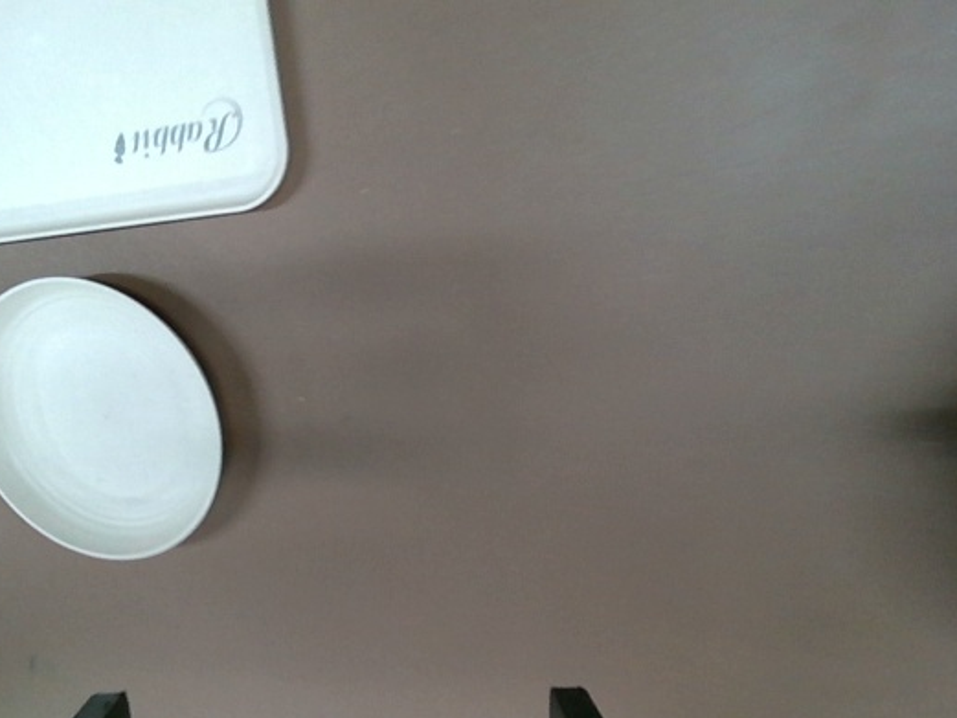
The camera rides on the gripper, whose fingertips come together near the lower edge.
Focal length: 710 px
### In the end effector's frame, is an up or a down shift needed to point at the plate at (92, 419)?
It's up in the gripper's frame.

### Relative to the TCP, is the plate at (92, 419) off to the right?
No

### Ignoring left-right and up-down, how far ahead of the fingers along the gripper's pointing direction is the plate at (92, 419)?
34.4 centimeters or so.

